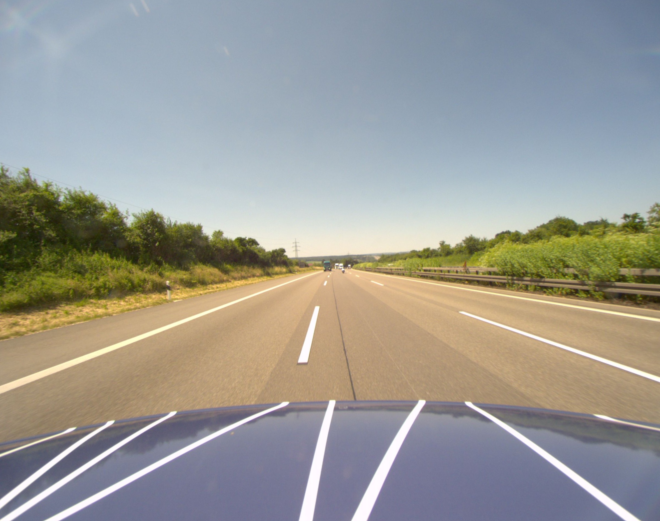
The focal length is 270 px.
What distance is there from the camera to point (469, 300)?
1123 cm

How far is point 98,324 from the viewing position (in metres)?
8.88

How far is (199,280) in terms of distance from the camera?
2360 centimetres

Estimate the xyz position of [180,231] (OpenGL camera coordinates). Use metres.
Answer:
(-16.18, 3.06, -29.01)

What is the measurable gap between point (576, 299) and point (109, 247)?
25624mm

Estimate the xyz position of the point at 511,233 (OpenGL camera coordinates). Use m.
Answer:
(35.17, 5.10, -51.31)

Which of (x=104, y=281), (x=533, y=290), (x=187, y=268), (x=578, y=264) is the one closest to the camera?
(x=578, y=264)

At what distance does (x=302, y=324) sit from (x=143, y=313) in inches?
302

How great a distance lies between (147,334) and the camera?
7182 millimetres

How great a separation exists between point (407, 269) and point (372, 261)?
34368mm

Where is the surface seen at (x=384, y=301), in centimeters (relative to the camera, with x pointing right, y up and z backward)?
(239, -182, -1157)

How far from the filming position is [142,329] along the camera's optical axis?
308 inches

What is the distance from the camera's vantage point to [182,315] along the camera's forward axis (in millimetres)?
9947

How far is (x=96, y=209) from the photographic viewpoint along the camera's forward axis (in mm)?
18120

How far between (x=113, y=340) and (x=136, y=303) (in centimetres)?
917

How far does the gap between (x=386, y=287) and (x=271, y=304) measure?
30.6 ft

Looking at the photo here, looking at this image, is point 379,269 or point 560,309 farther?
point 379,269

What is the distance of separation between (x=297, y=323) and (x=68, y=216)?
17564 millimetres

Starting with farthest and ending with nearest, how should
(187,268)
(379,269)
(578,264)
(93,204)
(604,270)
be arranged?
(379,269) > (187,268) > (93,204) > (578,264) > (604,270)

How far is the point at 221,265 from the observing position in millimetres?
35884

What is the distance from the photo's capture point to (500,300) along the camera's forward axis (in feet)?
35.5

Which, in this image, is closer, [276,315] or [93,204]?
[276,315]
